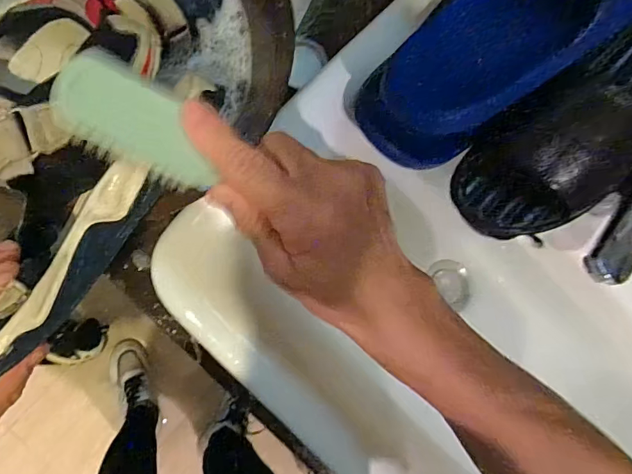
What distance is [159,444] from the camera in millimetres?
1002

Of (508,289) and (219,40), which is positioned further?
(508,289)

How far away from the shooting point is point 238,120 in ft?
1.154

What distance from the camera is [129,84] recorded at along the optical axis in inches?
7.08

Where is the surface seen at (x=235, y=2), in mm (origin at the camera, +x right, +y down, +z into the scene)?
(-69, -195, 353)

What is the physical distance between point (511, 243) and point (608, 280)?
4.69 inches

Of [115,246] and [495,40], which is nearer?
[115,246]

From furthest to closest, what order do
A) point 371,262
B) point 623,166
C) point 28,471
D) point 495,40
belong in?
point 28,471 > point 623,166 > point 495,40 > point 371,262

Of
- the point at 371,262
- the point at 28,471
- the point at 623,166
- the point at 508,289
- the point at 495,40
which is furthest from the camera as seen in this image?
the point at 28,471

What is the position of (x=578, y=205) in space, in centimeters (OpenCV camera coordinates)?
(20.5, -2.7, 40.5)

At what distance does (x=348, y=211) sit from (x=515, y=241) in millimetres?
375

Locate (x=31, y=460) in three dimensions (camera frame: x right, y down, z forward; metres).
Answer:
(-0.670, 0.525, 0.953)

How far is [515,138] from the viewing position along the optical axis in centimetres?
39.3

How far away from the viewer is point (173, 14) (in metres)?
0.318

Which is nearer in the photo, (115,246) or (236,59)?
(115,246)

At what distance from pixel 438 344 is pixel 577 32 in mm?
242

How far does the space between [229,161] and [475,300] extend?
44.0 cm

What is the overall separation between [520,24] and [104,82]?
11.68 inches

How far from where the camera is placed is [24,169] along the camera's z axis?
0.171m

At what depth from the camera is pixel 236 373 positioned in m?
0.370

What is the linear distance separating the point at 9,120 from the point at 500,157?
362 millimetres

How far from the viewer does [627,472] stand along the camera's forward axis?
26.3 cm

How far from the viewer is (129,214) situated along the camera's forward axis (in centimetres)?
20.4
